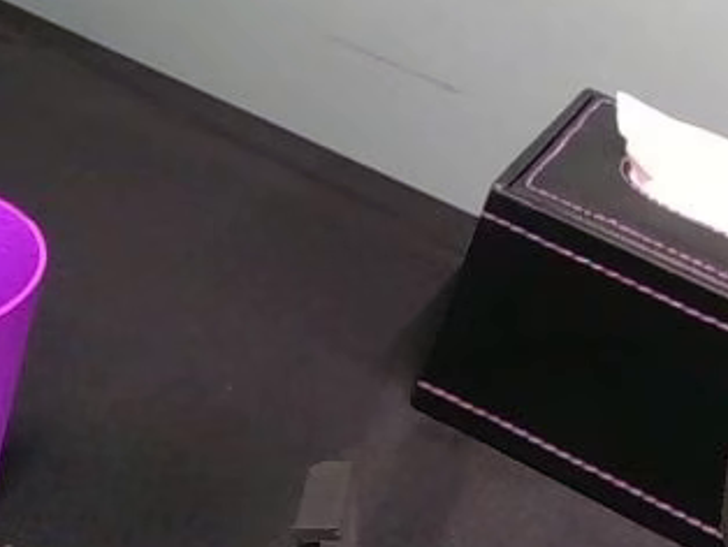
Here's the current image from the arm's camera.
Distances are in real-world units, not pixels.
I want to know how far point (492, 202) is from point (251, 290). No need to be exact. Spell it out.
Twelve centimetres
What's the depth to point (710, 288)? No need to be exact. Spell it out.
Twenty-seven centimetres
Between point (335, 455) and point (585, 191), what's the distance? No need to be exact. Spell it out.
Twelve centimetres
